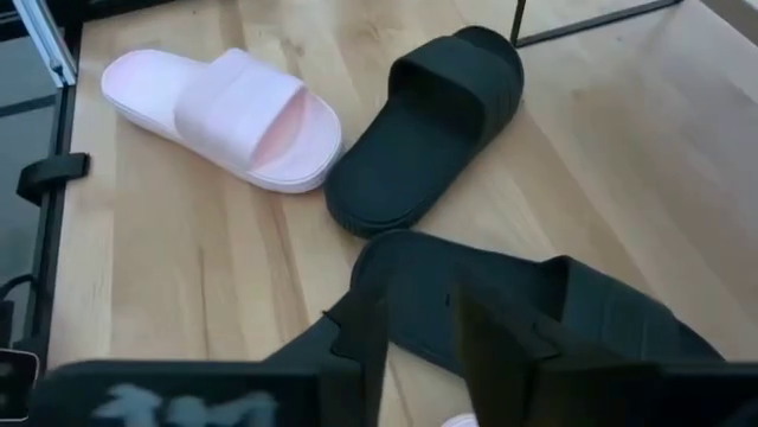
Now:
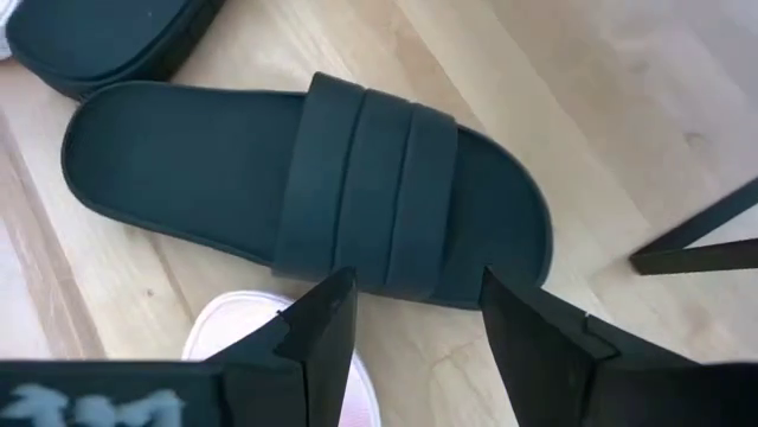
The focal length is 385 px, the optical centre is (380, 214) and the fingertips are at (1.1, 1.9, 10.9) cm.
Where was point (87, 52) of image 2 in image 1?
[375, 202]
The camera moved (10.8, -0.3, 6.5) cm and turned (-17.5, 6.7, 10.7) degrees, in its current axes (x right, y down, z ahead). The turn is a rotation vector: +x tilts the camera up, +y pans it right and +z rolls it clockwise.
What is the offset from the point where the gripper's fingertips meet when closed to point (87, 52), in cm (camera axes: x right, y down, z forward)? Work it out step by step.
Match in image 1: (375, 202)
Lens distortion: small
Without the rotation = (375, 202) rotated by (17.5, -6.7, -10.7) degrees = (314, 85)
Shift in x = 314 − 87 = 227 px
Pixels from centre = 314 − 380 = -66 px
Depth = (focal length × move right − pixels from centre × move ahead) ÷ shift = (385 × 10.8 − (-66) × 6.5) ÷ 227 = (4158 − (-429)) ÷ 227 = 4587 ÷ 227 = 20.2 cm
Right of the camera ≈ -15.6 cm
Down from the camera ≈ -8.6 cm
Offset = (right, down, depth) − fingertips = (-15.6, -8.6, 20.2) − (1.1, 1.9, 10.9) = (-16.7, -10.5, 9.3) cm
Between the fingers? no
